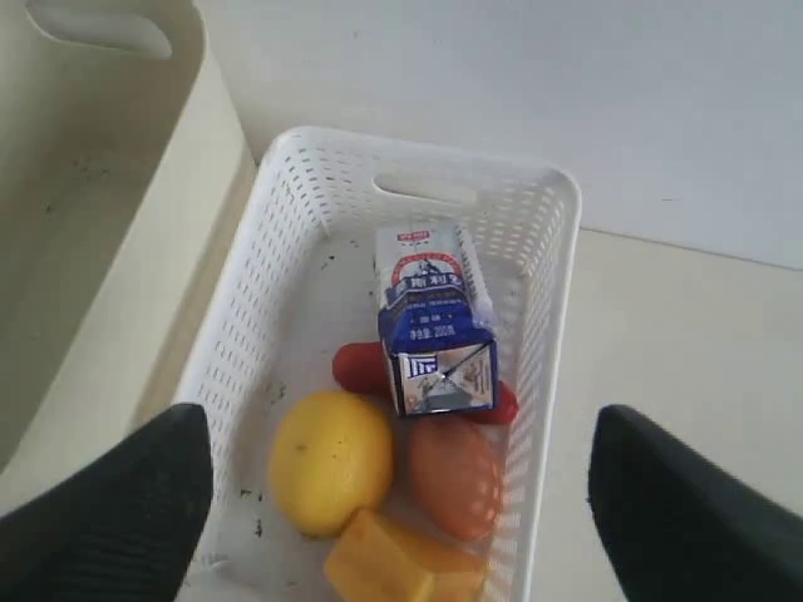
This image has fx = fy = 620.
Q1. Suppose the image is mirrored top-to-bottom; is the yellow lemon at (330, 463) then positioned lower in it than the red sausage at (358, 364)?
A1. no

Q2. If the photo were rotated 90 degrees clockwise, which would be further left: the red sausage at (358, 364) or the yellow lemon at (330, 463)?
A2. the yellow lemon

